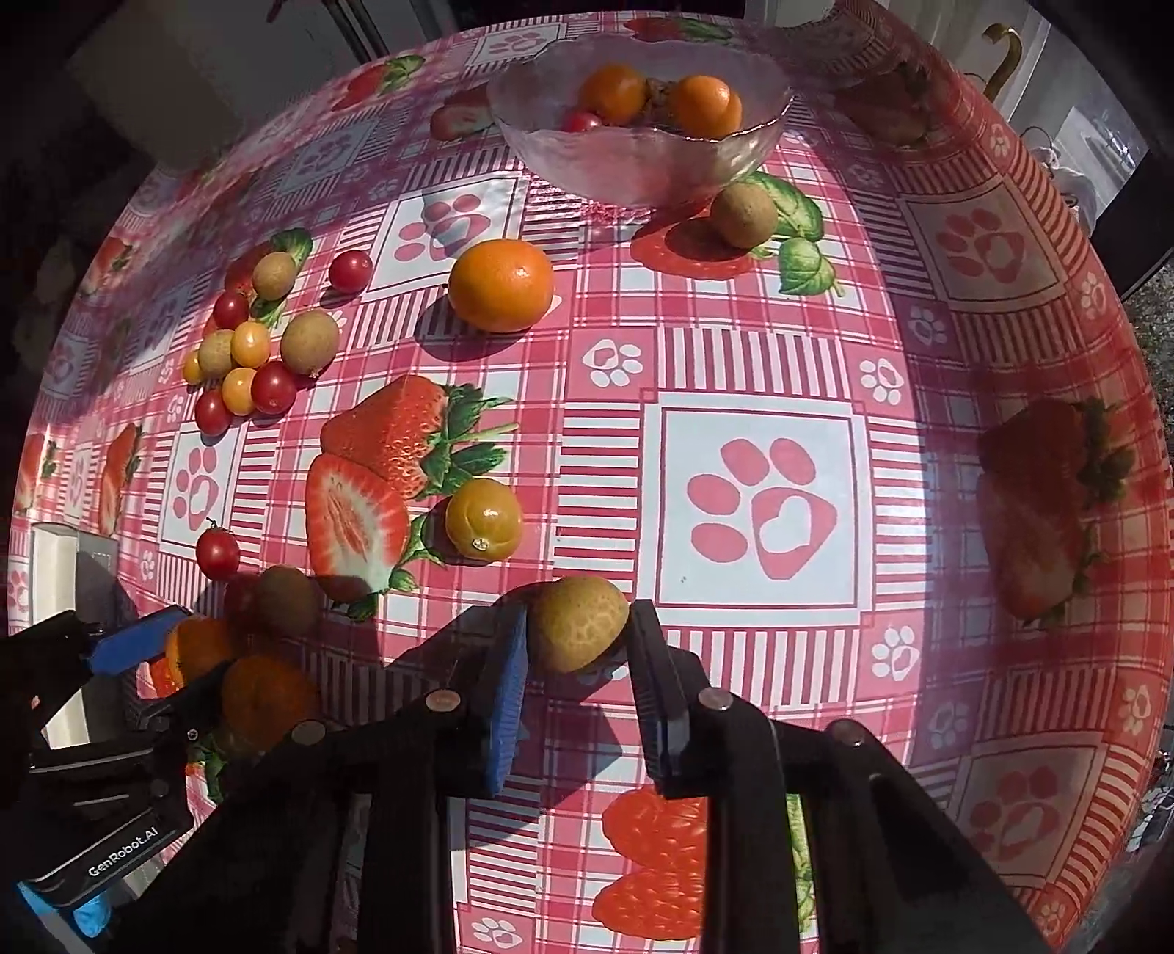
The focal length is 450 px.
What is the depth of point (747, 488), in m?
0.135
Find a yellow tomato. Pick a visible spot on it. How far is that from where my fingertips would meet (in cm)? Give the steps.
Where the fingertips would meet: at (579, 624), depth ~ 12.9 cm
Yellow tomato: at (483, 518), depth ~ 12.4 cm
Forward = object depth - fingertip depth = 12.4 - 12.9 = -0.5 cm
Right of the fingertips ~ -2.7 cm
Down from the fingertips ~ -3.1 cm
Total distance = sqrt(forward**2 + right**2 + down**2) = sqrt((-0.5)**2 + (-2.7)**2 + (-3.1)**2) = 4.1 cm
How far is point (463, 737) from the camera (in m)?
0.069
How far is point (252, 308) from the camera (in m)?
0.190
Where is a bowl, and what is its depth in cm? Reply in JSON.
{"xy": [609, 164], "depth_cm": 12.4}
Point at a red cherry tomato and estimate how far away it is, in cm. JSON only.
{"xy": [352, 269], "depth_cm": 16.1}
